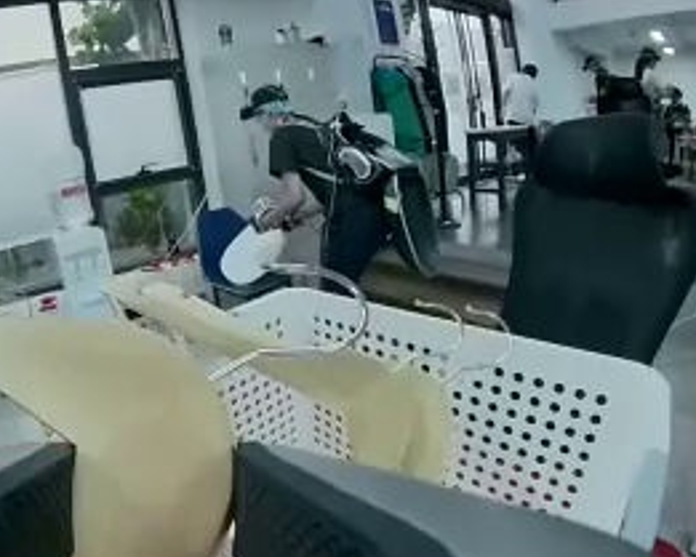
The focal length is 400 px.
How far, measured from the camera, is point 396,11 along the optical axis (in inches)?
155.13

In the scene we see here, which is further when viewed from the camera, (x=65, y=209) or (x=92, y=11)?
(x=92, y=11)

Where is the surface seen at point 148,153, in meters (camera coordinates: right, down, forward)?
(-1.462, -0.978, 2.751)

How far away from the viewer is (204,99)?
111.02 inches

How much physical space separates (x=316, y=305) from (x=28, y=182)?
2.81 meters

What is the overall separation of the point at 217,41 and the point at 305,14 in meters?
0.93

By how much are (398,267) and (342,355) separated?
299.2cm

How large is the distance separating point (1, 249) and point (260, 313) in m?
2.83

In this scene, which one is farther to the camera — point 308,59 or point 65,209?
point 308,59

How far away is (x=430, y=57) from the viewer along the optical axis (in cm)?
462.6

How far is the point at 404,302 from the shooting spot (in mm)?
2816

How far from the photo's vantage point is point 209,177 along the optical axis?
9.908 ft

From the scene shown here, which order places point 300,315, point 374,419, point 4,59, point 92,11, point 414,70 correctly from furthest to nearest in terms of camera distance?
point 414,70, point 92,11, point 4,59, point 300,315, point 374,419

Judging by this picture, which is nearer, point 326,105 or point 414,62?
point 326,105

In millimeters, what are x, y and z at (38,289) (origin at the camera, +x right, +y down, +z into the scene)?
(-2230, 118, 2399)

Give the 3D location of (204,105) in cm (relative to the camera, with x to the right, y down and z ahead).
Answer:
(-102.0, -134.9, 284.0)

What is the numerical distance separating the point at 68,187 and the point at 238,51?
1412 millimetres

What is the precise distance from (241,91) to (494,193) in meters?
3.12

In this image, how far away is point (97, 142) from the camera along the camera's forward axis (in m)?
2.45

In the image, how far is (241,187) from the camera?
106.51 inches

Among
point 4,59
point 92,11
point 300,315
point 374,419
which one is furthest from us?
point 92,11

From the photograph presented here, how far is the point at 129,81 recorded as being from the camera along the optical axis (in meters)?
2.51

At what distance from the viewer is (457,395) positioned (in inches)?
14.98
